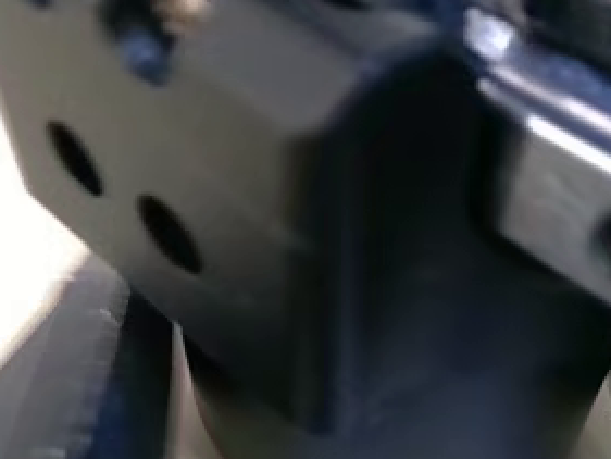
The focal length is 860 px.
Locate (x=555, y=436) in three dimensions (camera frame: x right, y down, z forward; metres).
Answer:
(0.024, 0.020, 0.082)

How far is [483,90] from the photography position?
5.5 centimetres

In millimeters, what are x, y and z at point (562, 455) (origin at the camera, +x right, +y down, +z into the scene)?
(27, 23, 89)

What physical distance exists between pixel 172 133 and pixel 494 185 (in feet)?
0.071

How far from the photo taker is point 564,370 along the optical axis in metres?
0.079

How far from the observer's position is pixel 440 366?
0.222ft

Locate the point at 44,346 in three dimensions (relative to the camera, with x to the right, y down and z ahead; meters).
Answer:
(-0.021, 0.009, 0.070)

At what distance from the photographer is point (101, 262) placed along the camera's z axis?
79mm

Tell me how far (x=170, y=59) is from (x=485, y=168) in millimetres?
22

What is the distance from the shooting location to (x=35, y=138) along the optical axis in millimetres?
68

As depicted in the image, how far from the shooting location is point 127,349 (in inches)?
2.77

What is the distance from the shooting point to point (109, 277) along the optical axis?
0.077 m

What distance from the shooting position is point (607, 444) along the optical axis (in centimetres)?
9.8

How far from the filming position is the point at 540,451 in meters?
0.082

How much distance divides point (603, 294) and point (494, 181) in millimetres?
10
